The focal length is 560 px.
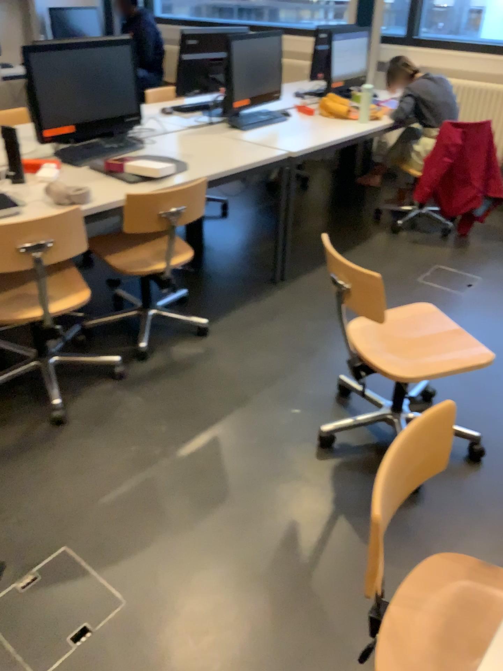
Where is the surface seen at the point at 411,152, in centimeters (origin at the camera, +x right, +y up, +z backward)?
(108, 118, -378)

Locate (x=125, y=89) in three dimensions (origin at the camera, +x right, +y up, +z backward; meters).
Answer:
(-0.61, 1.17, -2.76)

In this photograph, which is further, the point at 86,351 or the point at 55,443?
the point at 86,351

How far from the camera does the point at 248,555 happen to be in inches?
65.3

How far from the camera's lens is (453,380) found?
7.98 feet

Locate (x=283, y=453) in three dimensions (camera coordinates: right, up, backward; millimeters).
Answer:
(117, -452, -2035)

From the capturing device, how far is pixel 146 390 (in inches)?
91.6

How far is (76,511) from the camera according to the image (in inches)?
70.1

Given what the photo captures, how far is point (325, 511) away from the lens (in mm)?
1811

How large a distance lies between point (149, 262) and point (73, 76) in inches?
34.7

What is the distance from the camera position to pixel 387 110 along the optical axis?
3588 millimetres

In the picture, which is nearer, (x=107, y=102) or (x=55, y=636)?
(x=55, y=636)

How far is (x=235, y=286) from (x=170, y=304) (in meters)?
0.44

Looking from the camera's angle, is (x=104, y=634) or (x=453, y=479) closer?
(x=104, y=634)

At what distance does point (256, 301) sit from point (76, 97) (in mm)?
1307

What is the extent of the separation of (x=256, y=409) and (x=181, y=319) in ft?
2.51

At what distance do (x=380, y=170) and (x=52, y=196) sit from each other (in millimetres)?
2930

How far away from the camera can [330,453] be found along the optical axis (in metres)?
2.02

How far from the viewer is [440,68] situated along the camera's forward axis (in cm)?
449

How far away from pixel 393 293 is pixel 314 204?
1.36m

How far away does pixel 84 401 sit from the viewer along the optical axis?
226 centimetres

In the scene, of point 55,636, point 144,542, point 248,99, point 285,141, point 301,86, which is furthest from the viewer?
point 301,86

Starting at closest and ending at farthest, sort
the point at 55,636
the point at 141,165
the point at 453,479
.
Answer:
the point at 55,636 → the point at 453,479 → the point at 141,165
